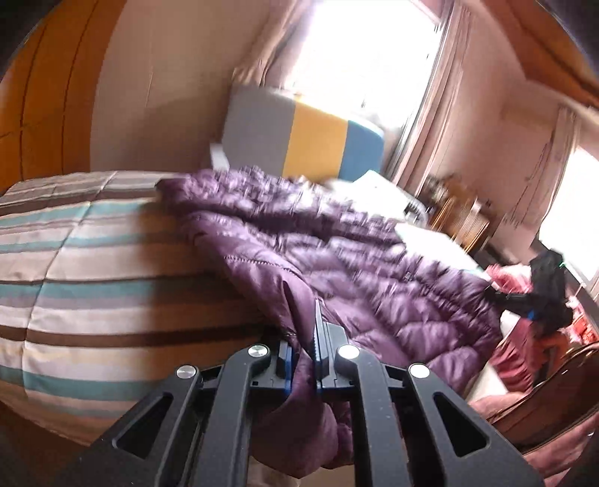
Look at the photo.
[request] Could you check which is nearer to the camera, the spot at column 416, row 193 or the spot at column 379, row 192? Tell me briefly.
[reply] The spot at column 379, row 192, by the look of it.
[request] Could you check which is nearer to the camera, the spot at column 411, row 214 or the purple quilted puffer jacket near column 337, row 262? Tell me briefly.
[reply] The purple quilted puffer jacket near column 337, row 262, by the look of it.
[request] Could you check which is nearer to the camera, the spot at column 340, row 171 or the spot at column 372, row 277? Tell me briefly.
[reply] The spot at column 372, row 277, by the look of it.
